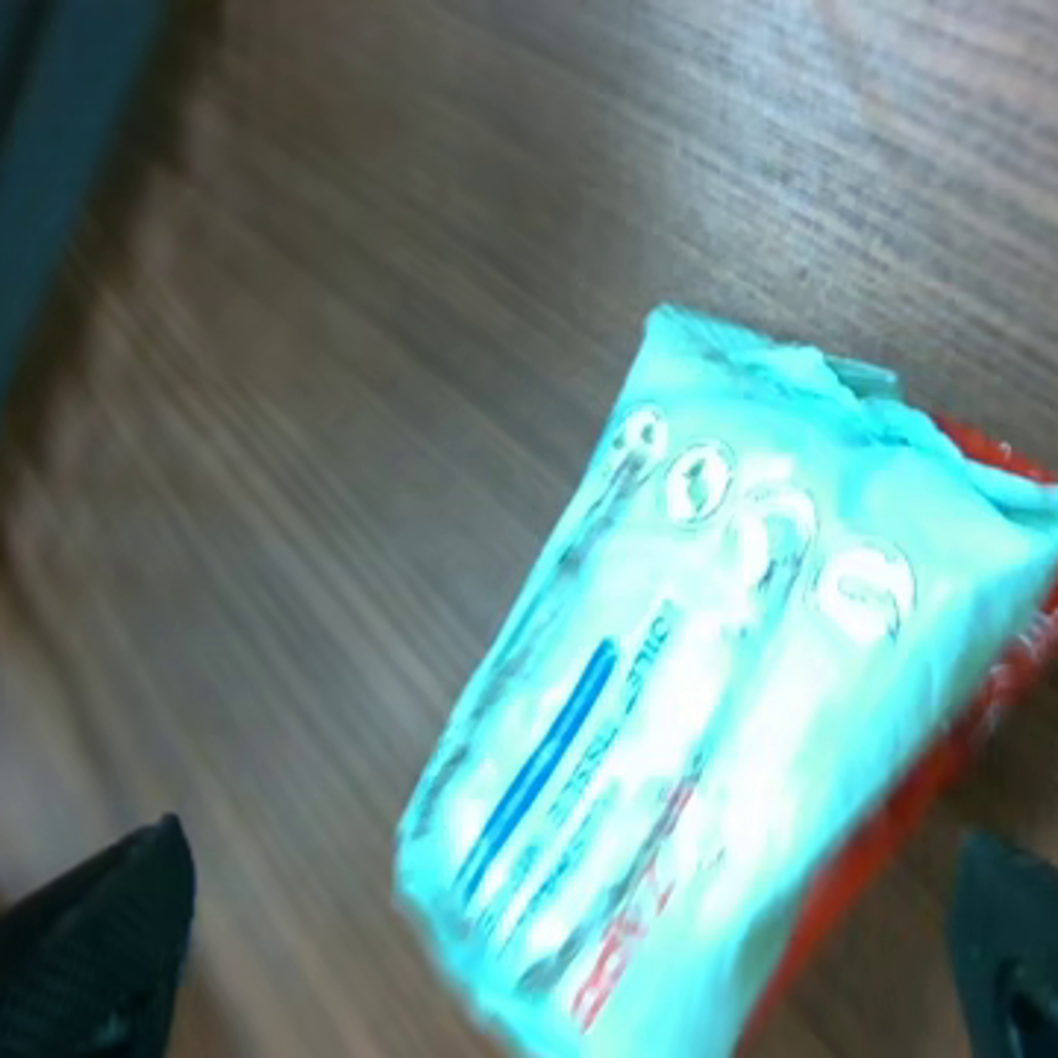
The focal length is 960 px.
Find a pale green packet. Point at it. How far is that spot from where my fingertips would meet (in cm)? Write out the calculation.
Where the fingertips would meet: pixel (568, 876), depth ≈ 9.5 cm
Pale green packet: pixel (792, 577), depth ≈ 12.0 cm
Forward = object depth - fingertip depth = 12.0 - 9.5 = 2.5 cm
Right of the fingertips ≈ 2.8 cm
Down from the fingertips ≈ -2.8 cm
Total distance = √(forward² + right² + down²) = √(2.5² + 2.8² + (-2.8)²) = 4.7 cm
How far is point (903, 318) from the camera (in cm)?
14.8
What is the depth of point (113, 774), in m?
0.271
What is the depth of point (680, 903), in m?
0.125
